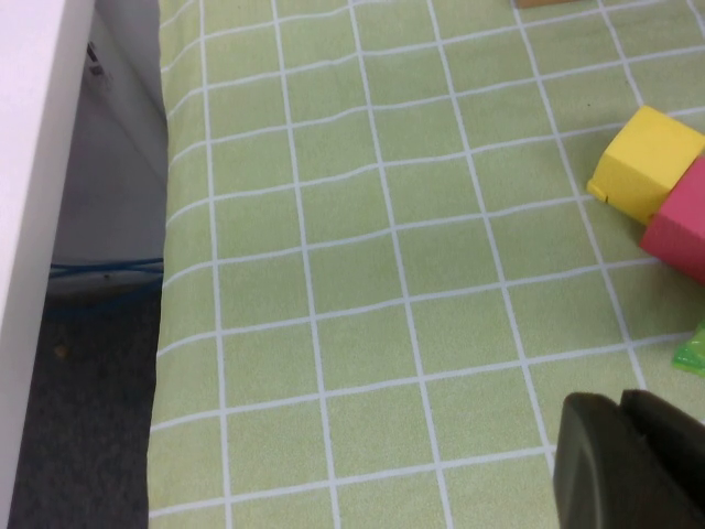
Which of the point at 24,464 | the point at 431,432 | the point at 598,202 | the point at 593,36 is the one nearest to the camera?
the point at 431,432

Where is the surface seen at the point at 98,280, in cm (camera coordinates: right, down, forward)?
(-48.7, 1.3, 130.5)

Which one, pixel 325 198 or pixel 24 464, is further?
pixel 24 464

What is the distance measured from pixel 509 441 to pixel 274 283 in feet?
0.470

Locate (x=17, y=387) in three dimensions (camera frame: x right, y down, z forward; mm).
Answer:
(-175, 60, 354)

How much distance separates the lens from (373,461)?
1.022 ft

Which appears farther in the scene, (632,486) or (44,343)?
(44,343)

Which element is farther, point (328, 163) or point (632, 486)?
point (328, 163)

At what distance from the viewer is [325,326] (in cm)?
34.2

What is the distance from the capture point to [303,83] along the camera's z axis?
0.414 m

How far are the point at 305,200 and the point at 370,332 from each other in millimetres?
89

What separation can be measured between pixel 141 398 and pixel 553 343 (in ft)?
3.542

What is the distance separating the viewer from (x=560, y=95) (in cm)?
38.7

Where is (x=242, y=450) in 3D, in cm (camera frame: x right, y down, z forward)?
(-5.1, 8.5, 32.1)

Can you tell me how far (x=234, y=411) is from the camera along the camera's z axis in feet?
1.081

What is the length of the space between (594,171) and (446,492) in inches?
7.40

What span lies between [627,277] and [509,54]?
15.7cm

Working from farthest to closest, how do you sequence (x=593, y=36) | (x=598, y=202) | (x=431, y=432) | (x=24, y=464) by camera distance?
(x=24, y=464)
(x=593, y=36)
(x=598, y=202)
(x=431, y=432)

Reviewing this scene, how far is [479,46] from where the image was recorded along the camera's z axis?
1.345 feet

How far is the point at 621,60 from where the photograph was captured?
0.393 meters

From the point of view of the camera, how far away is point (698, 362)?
0.288 m

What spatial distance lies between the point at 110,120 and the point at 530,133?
2.048 ft

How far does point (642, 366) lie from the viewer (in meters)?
0.316
